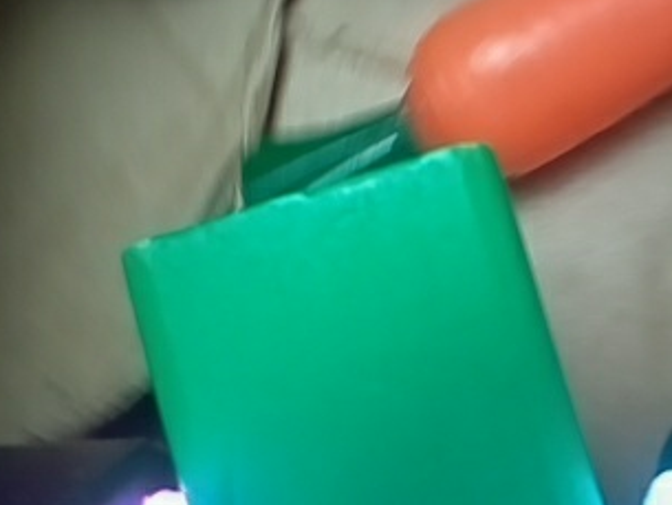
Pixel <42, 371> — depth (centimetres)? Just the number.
15.1
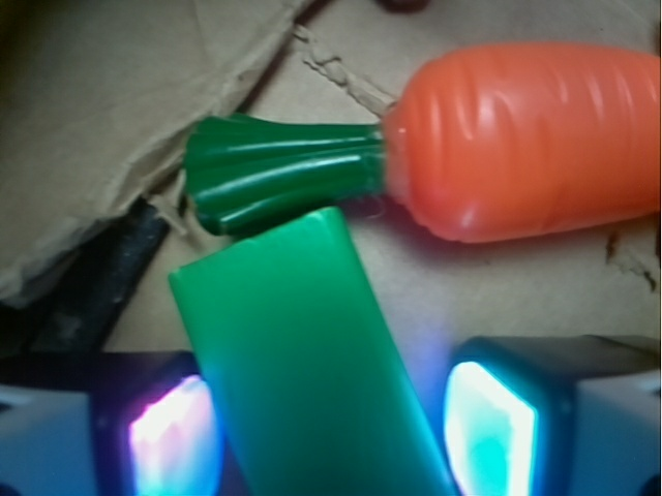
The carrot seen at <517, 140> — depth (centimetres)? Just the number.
4.3
